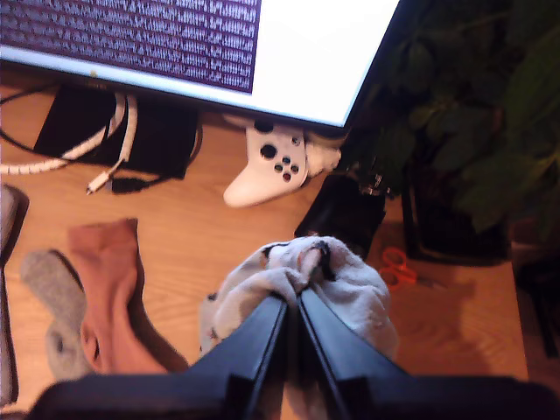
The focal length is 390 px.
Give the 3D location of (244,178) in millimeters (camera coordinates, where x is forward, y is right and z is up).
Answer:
(477, -50, 41)

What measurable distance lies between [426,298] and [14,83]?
0.600m

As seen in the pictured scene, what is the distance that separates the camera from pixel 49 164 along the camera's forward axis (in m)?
0.475

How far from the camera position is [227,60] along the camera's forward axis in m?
0.361

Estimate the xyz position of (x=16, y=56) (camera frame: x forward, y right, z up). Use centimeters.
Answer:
(39.1, -26.7, 15.4)

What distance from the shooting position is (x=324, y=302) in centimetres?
12.4

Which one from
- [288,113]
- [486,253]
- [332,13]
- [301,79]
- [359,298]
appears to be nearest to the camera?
[359,298]

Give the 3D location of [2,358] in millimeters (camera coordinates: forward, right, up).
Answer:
(394, -283, -146)

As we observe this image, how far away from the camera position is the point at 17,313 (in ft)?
1.379

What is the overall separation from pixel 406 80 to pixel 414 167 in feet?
0.430

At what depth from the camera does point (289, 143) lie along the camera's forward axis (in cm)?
49.5

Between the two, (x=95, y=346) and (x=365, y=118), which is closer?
(x=95, y=346)

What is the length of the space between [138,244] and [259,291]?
384mm

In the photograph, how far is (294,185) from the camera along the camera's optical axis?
1.607 feet

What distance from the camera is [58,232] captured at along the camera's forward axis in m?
0.458

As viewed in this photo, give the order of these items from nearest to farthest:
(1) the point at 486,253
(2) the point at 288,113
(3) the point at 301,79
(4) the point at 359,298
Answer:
1. (4) the point at 359,298
2. (3) the point at 301,79
3. (2) the point at 288,113
4. (1) the point at 486,253

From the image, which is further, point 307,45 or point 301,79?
point 301,79

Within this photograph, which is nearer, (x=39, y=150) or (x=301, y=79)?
(x=301, y=79)

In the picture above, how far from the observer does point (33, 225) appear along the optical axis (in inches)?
17.97

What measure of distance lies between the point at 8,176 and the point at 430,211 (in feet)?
1.682

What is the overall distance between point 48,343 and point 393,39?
0.439 metres

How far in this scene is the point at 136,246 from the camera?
0.462 meters

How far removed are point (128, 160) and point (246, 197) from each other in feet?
0.508
